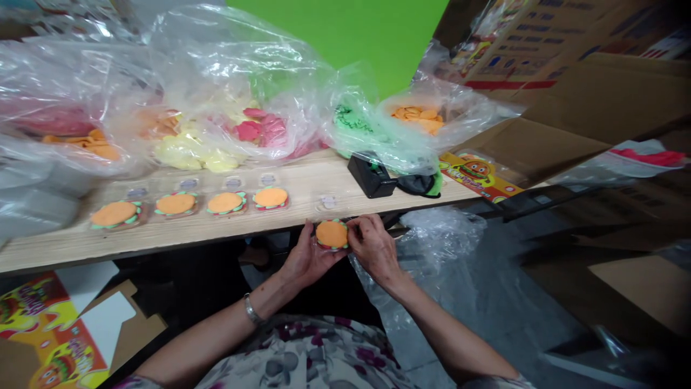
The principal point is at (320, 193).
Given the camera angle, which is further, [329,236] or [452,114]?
[452,114]

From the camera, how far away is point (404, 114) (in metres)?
0.645

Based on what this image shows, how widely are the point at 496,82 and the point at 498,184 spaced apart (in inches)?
23.27

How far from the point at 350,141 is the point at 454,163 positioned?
0.935 feet

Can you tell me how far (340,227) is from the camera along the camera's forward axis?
30.1cm

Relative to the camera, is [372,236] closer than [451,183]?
Yes

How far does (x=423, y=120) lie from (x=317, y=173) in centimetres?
52.7

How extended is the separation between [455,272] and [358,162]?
3.675 ft

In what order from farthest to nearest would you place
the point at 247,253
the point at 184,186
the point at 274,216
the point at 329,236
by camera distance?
the point at 247,253, the point at 184,186, the point at 274,216, the point at 329,236

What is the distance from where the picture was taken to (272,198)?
330mm

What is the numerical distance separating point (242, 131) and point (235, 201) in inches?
11.78

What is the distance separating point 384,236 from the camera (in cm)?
25.5

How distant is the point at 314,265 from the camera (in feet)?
0.919

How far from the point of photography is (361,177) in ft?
1.344

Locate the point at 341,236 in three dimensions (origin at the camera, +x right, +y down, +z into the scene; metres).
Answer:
(0.036, 0.101, 0.295)

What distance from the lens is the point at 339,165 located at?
0.473m

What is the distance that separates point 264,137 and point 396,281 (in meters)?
0.538

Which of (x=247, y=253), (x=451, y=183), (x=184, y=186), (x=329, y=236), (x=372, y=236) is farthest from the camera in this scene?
(x=247, y=253)

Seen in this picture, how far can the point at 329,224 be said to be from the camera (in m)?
0.299

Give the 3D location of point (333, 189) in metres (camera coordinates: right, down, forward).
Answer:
(0.029, -0.011, 0.396)

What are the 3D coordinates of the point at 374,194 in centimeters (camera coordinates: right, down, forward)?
(12.0, 0.2, 37.5)

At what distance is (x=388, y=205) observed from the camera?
1.256ft

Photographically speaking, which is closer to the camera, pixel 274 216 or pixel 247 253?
pixel 274 216
